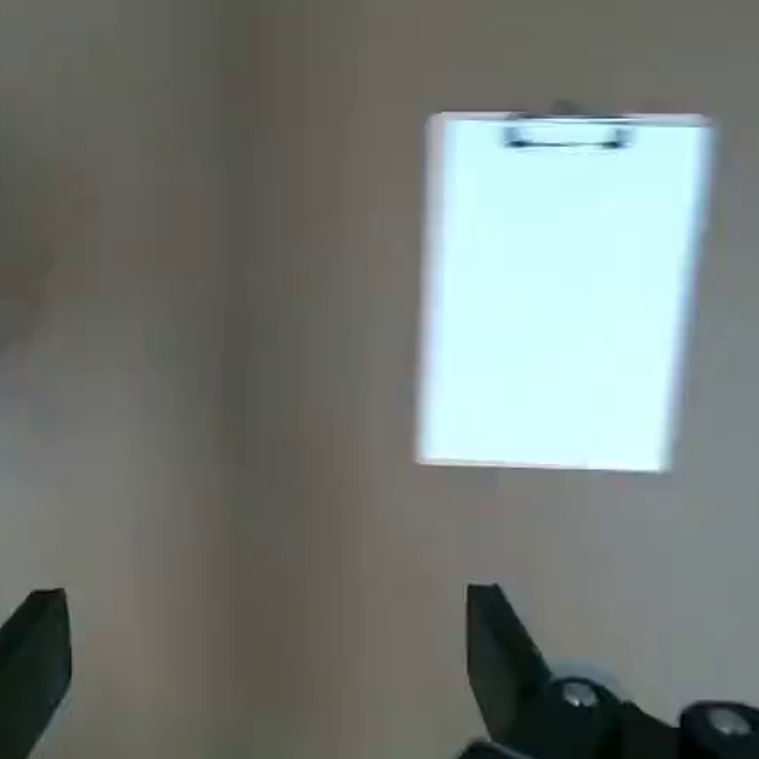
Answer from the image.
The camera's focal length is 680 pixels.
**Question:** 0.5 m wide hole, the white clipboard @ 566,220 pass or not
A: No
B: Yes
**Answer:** B

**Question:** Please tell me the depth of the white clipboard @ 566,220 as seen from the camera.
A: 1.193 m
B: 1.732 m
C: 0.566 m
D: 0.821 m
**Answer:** C

